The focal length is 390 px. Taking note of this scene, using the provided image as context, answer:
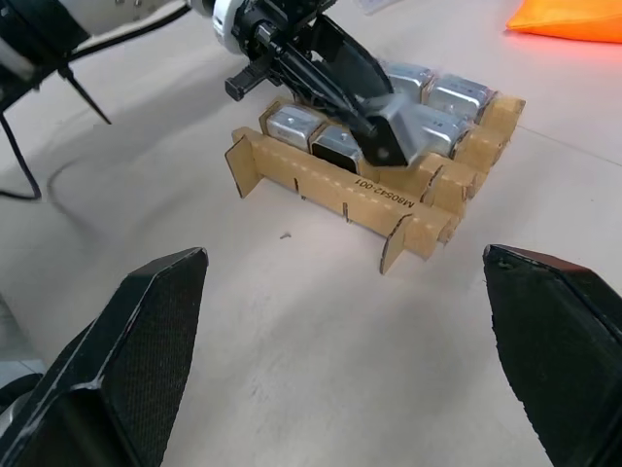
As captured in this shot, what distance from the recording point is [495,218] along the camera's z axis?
26.4 cm

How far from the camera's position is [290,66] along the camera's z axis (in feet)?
0.71

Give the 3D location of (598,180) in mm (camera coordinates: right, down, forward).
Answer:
(208, -38, 272)

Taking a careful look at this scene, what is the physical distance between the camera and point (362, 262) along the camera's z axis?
25.9 cm

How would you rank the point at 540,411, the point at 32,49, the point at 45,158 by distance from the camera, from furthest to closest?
1. the point at 45,158
2. the point at 32,49
3. the point at 540,411

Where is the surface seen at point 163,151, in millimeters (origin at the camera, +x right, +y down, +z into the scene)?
(-131, -76, 354)

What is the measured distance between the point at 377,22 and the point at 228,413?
43.7 centimetres

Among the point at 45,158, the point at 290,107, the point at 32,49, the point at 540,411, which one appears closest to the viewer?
the point at 540,411

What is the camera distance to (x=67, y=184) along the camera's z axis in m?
0.34

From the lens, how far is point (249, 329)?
9.57 inches

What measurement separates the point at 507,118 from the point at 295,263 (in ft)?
0.61

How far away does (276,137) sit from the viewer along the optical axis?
29.4 centimetres

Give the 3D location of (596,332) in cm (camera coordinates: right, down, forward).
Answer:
(4.6, 1.6, 6.1)

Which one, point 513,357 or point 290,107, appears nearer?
point 513,357

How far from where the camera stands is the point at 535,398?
0.07 m

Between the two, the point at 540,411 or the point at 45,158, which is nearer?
the point at 540,411

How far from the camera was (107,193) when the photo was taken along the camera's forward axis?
1.084 ft

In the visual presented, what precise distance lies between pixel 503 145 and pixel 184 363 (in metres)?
0.29

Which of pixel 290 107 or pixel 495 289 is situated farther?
pixel 290 107

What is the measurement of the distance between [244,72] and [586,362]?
212 mm

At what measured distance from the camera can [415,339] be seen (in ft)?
0.73
